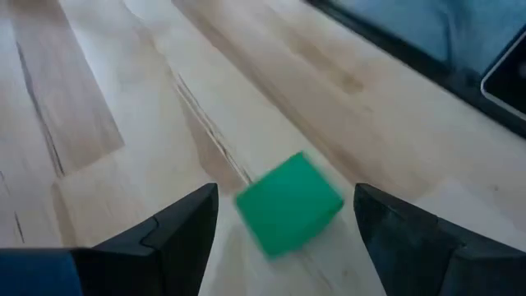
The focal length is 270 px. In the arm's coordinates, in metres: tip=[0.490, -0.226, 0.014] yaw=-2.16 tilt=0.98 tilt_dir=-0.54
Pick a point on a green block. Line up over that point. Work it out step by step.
Green block: pixel (288, 204)
Where the gripper would land: (289, 197)
Gap right in the image ≈ -0.001 m
Gap up in the image ≈ -0.003 m
Image right, in the arm's axes = (cos(yaw), sin(yaw)) = (cos(-2.16), sin(-2.16)) = (-0.556, -0.831)
Image up, in the arm's axes = (-sin(yaw), cos(yaw)) = (0.831, -0.556)
Move = gap right × image right + gap up × image up = -0.001 × (-0.556, -0.831) + (-0.003) × (0.831, -0.556) = (-0.002, 0.002) m
Target = tip + move = (0.490, -0.226) + (-0.002, 0.002) = (0.488, -0.224) m
Distance to move = √((-0.002)² + 0.002²) = 0.003 m
Already lined up (within 0.02 m)? 0.003 < 0.02, so yes
